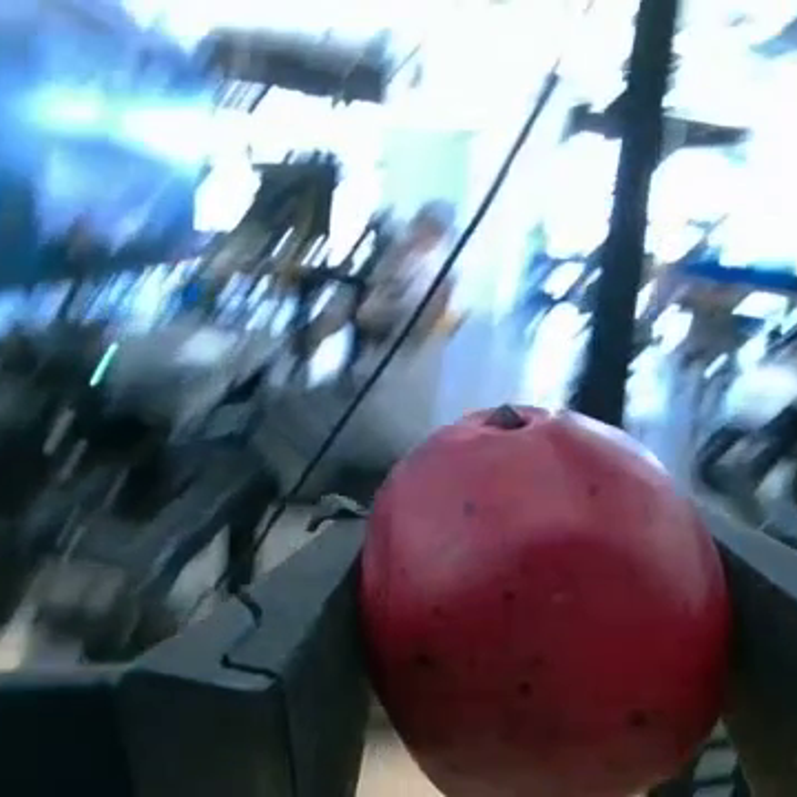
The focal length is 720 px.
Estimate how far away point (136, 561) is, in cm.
35.5
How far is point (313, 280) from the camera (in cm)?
366.9
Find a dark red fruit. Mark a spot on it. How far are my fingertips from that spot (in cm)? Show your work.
Where the fingertips would meet: pixel (535, 531), depth: about 11.0 cm
Dark red fruit: pixel (543, 596), depth: about 7.3 cm
Ahead = object depth - fingertip depth = 7.3 - 11.0 = -3.7 cm
Right of the fingertips: about -0.2 cm
Down from the fingertips: about 0.0 cm
Distance = sqrt(ahead^2 + right^2 + down^2) = sqrt((-3.7)^2 + (-0.2)^2 + 0.0^2) = 3.7 cm
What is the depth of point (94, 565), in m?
0.355
